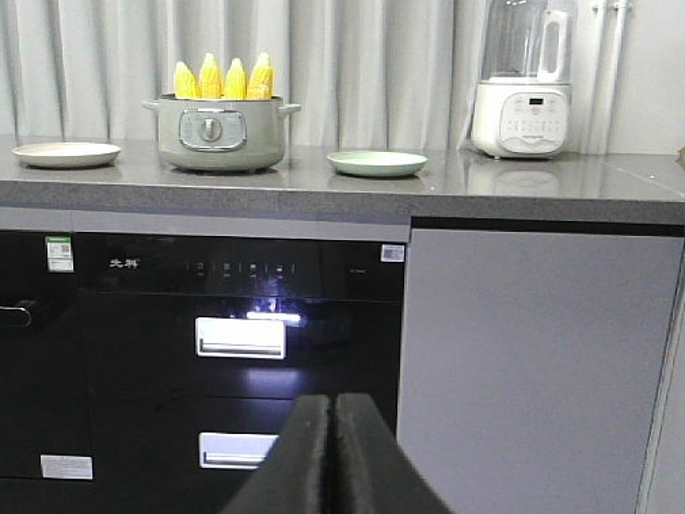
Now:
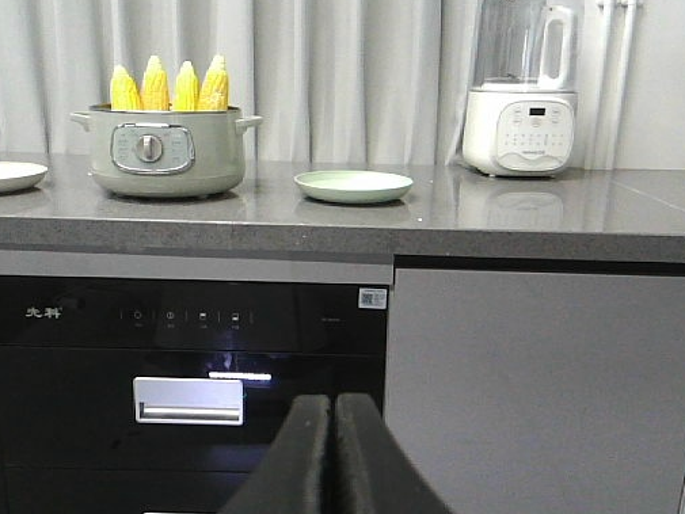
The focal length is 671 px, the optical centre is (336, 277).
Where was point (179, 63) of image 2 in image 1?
[227, 59]
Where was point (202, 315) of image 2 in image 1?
[253, 266]
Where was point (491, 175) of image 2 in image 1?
[496, 157]
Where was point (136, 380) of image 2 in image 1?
[197, 320]
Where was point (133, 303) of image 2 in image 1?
[197, 255]
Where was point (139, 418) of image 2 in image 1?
[199, 352]
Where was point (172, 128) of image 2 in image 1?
[228, 113]
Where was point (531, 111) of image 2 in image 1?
[530, 101]
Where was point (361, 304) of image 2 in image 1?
[383, 258]
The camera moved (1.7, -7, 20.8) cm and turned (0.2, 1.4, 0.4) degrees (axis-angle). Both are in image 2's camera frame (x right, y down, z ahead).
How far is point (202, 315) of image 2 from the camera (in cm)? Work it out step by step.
In image 1: (253, 266)
Lens distortion: small
With the camera's turn undone = (253, 266) rotated by (-0.2, -1.4, -0.4) degrees = (236, 269)
Parallax in y = 269 - 315 = -46 px
Pixels from centre = 269 - 277 = -8 px
Depth = (focal length × move down - pixels from centre × move ahead) / parallax = (671 × (-7) - (-8) × 20.8) / (-46) = (-4697 - (-166.4)) / (-46) = -4530.6 / (-46) = 98.5 cm
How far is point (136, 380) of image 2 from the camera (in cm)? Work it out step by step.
In image 1: (197, 320)
Lens distortion: small
With the camera's turn undone = (197, 320) rotated by (-0.2, -1.4, -0.4) degrees = (180, 324)
Parallax in y = 324 - 380 = -56 px
Pixels from centre = 324 - 277 = 47 px
Depth = (focal length × move down - pixels from centre × move ahead) / parallax = (671 × (-7) - 47 × 20.8) / (-56) = (-4697 - 977.6) / (-56) = -5674.6 / (-56) = 101.3 cm
